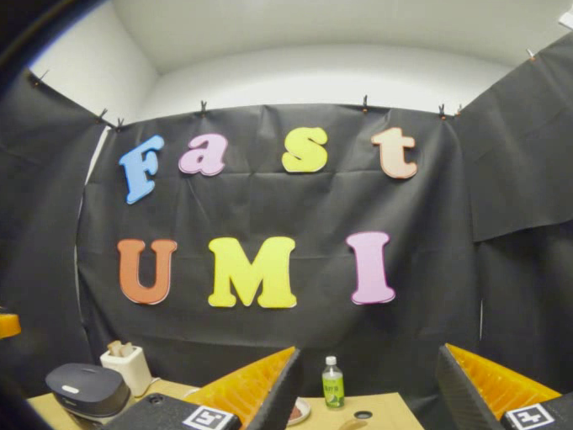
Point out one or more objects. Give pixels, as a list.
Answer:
- rice cooker (88, 390)

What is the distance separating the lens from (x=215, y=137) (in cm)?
127.0

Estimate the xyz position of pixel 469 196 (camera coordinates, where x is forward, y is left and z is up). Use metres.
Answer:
(0.980, -0.778, 0.113)

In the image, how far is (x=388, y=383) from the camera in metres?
0.826

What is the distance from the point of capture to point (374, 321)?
3.019 ft

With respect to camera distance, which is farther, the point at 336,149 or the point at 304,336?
the point at 336,149

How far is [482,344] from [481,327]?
8.3cm

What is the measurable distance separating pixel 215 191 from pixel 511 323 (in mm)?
1312

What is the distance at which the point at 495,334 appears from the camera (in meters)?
0.685

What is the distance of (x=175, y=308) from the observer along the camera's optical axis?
1.018 m

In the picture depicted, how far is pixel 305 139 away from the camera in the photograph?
3.993ft

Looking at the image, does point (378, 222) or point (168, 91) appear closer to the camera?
point (378, 222)

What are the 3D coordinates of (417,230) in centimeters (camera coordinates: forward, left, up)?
(100.0, -52.4, -6.7)

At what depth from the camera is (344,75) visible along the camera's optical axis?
1393 mm

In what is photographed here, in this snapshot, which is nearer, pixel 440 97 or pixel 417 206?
pixel 417 206

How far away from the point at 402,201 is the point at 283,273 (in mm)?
585

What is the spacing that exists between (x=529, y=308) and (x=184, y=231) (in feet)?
4.461

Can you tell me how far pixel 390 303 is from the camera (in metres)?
0.935
